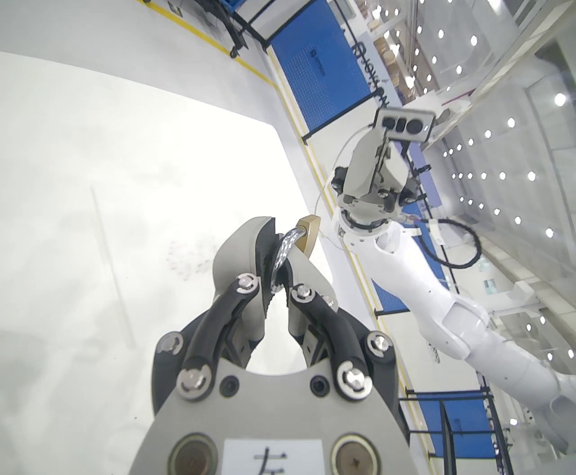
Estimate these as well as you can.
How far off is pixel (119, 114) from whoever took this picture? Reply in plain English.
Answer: Looks like 0.29 m.
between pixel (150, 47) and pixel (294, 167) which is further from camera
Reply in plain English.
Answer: Pixel (294, 167), it's more distant.
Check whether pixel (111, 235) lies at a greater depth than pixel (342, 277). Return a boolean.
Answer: false
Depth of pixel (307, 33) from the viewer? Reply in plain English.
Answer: Roughly 2.80 m.
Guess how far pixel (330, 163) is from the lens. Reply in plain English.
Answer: Roughly 3.24 m.
